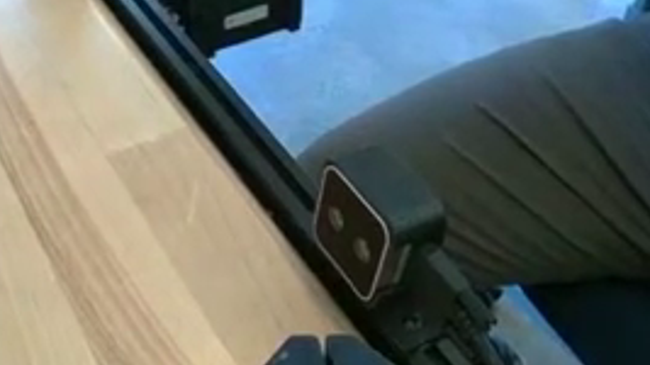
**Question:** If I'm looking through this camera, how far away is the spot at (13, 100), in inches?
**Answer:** 16.1 in

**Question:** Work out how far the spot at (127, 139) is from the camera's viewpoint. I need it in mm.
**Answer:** 392 mm

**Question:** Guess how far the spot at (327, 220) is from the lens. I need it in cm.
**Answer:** 31.8 cm

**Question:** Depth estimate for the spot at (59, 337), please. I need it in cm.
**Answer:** 30.3 cm

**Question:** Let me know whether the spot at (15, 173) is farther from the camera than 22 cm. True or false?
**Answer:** True

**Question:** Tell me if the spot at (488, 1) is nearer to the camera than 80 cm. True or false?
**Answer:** False

